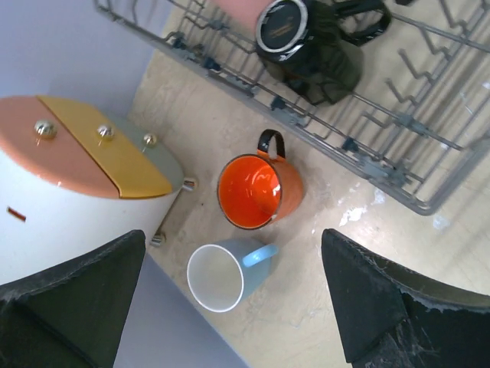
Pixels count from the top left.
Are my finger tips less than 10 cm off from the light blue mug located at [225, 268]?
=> no
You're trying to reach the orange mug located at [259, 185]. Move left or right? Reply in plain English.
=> To grasp the orange mug located at [259, 185], the jaws have to slide right.
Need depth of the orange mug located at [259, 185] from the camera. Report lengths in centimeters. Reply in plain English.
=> The picture puts the orange mug located at [259, 185] at a depth of 43.4 cm.
